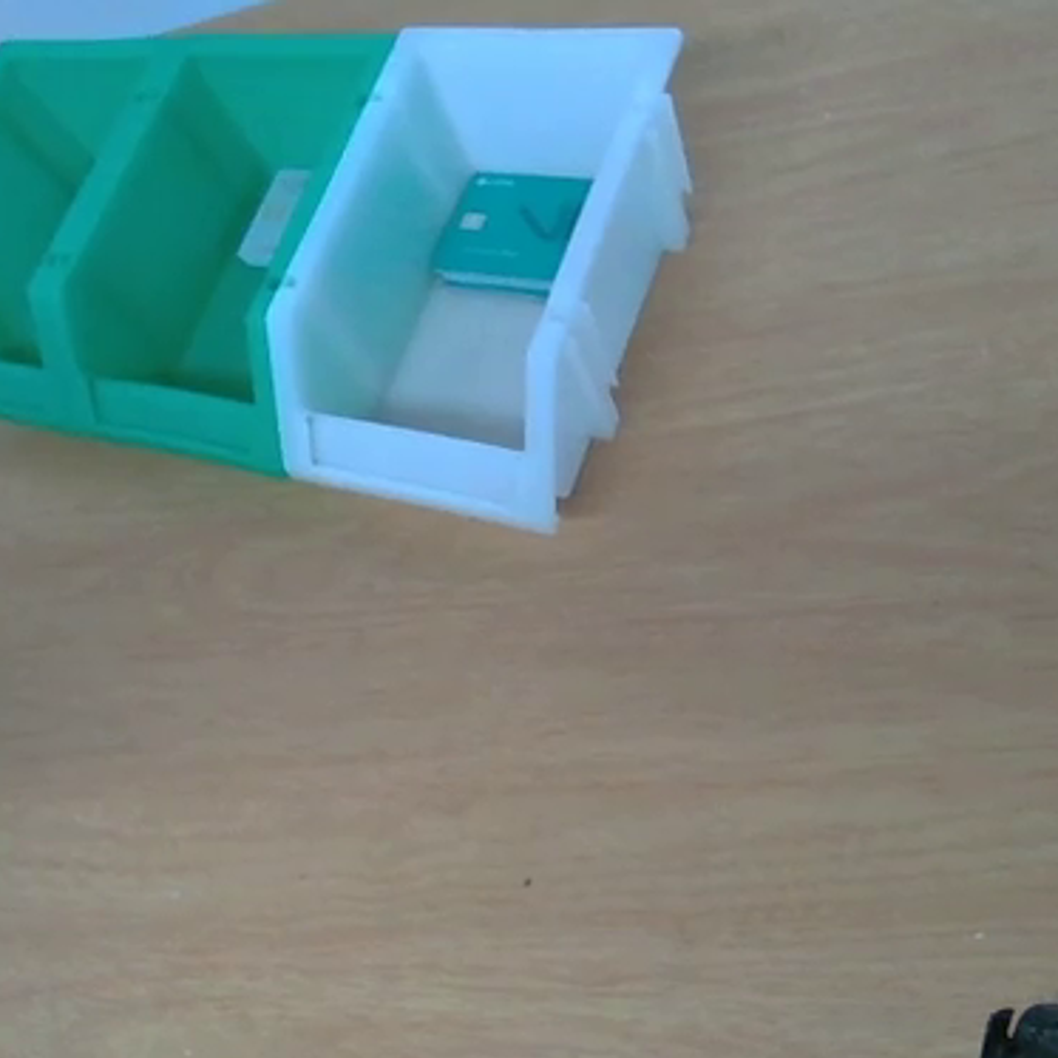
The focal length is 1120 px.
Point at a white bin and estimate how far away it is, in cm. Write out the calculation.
Position in the image: (432, 395)
Edge pixels: (328, 194), (639, 311)
Apparent span = √((639 − 328)² + (311 − 194)²) = 332 px
True span ≈ 13.0 cm
Distance = focal length × true span / apparent span = 1120 × 13.0 / 332 = 43.9 cm
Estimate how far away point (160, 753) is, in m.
0.468
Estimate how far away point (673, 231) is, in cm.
45.0
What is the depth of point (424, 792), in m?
0.418
